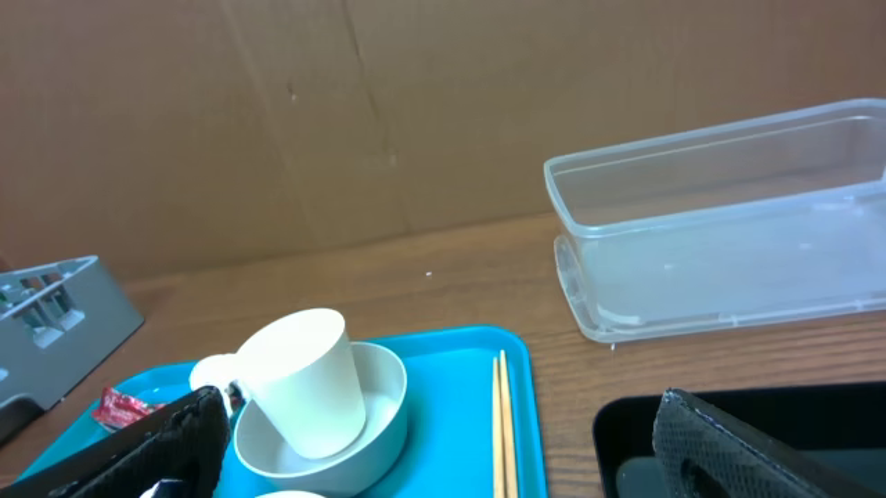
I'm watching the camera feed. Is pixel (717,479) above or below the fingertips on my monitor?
below
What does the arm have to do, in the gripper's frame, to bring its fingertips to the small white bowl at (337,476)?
left by 6.2 centimetres, down by 16.5 centimetres, forward by 11.4 centimetres
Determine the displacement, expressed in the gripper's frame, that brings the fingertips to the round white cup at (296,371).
left by 8.7 centimetres, down by 11.1 centimetres, forward by 14.4 centimetres
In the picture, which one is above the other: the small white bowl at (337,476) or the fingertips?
the fingertips
